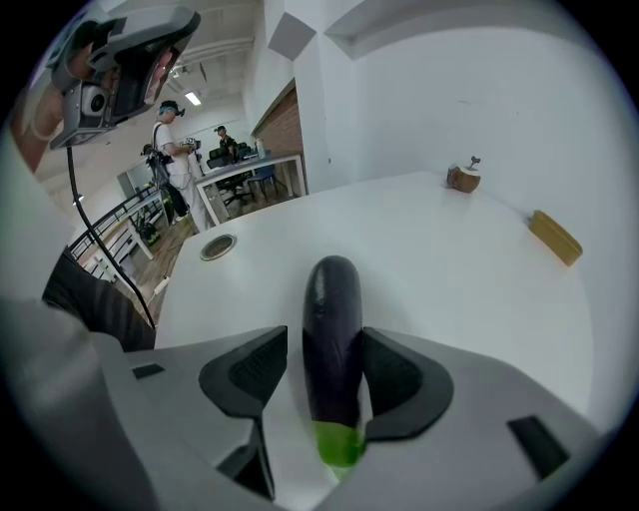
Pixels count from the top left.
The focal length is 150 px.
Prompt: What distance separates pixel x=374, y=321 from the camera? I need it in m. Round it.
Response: 0.12 metres

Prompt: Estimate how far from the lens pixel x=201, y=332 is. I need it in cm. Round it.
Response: 12 centimetres

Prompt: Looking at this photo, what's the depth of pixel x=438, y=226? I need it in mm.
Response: 221 millimetres

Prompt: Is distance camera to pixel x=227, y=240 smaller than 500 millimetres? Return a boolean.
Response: true

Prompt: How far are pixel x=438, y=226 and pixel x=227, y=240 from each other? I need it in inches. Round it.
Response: 15 inches

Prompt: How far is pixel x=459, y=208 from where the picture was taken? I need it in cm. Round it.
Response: 27 centimetres

